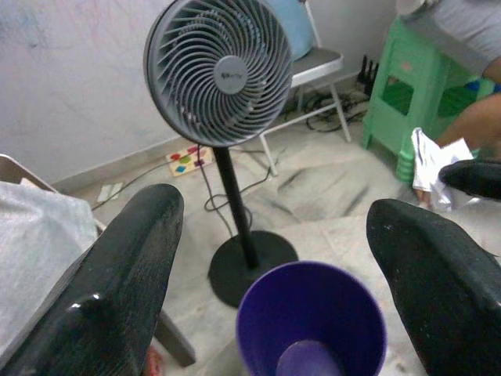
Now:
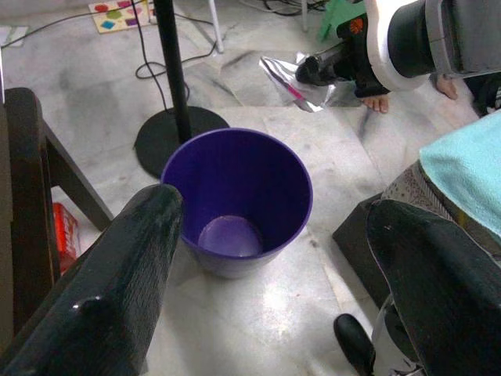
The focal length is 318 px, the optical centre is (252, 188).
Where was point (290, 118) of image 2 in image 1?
[349, 228]
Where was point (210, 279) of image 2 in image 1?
out of view
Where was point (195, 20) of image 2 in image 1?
[250, 151]
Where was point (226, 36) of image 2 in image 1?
[278, 160]
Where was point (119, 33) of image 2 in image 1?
[189, 174]
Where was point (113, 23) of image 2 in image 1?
[185, 167]
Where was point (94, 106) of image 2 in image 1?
hidden
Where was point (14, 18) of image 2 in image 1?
[113, 177]
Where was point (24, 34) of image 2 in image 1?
[120, 188]
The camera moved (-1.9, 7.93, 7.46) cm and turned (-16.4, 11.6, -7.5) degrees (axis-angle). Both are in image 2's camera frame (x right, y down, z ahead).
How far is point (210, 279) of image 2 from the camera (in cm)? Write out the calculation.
In image 1: out of view, so can't triangulate
Depth ~ 78.7 cm
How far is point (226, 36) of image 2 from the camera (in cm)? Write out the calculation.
In image 1: (278, 160)
Lens distortion: small
Corrected for the turn = (278, 160) rotated by (16.4, -11.6, 7.5) degrees = (223, 63)
Disparity in y = 63 - 36 = 27 px
Pixels from centre = 63 - 188 = -125 px
Depth = (focal length * move down - pixels from centre * move ahead) / disparity = (318 * 7.93 - (-125) * 7.46) / 27 = (2521.74 - (-932.5)) / 27 = 3454.24 / 27 = 127.9 cm
